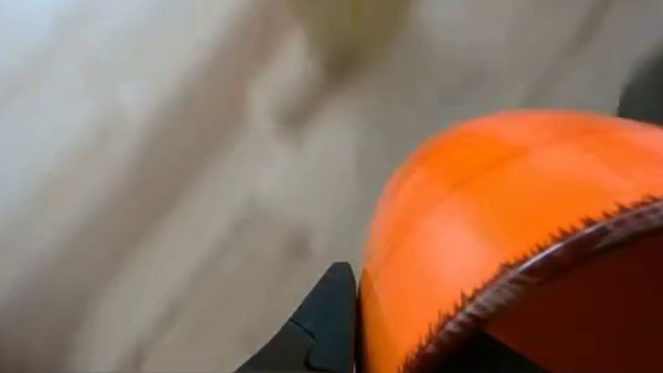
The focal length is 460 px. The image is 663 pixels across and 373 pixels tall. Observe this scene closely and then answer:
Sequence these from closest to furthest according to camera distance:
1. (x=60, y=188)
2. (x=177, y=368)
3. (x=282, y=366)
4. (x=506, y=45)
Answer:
(x=282, y=366) < (x=177, y=368) < (x=60, y=188) < (x=506, y=45)

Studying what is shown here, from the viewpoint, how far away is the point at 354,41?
0.932 feet

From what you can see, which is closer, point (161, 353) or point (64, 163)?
point (161, 353)

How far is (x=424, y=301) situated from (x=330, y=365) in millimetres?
16

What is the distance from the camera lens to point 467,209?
7.3 cm

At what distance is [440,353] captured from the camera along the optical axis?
2.38 inches

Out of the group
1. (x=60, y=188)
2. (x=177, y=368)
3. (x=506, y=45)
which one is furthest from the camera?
(x=506, y=45)

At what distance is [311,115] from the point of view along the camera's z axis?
27.3 centimetres

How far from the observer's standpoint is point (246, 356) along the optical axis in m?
0.241

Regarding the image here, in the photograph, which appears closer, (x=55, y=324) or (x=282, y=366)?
(x=282, y=366)

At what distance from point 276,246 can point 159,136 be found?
0.095 meters

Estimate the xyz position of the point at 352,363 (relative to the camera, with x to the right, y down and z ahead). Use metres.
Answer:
(0.003, 0.024, 0.061)

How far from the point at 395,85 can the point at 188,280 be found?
0.540 ft

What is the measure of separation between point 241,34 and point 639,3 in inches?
9.93

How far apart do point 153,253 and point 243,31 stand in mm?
144

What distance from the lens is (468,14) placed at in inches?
11.41

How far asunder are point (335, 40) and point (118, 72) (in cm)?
13.3

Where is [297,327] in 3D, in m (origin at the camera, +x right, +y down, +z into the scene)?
(-0.005, 0.022, 0.071)

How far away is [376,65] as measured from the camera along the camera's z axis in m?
0.281

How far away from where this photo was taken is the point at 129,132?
0.881ft

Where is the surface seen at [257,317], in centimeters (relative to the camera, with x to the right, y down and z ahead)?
(-4.0, 7.1, 24.6)

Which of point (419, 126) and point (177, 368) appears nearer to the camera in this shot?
point (177, 368)

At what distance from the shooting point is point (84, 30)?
11.15 inches
